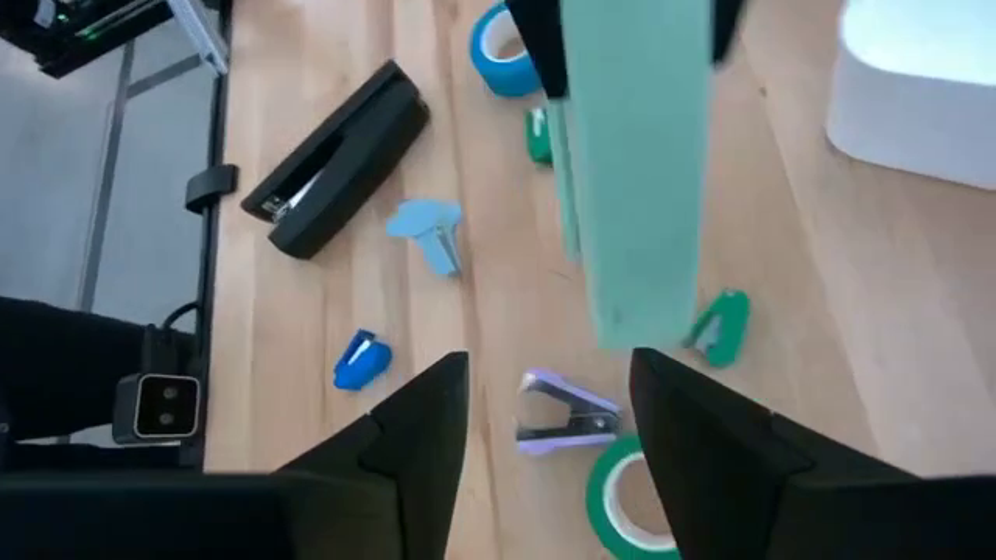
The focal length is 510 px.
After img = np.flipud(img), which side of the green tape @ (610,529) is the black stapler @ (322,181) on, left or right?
Left
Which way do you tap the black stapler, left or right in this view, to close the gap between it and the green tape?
Right
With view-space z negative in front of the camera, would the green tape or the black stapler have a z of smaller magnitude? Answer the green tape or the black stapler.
The green tape
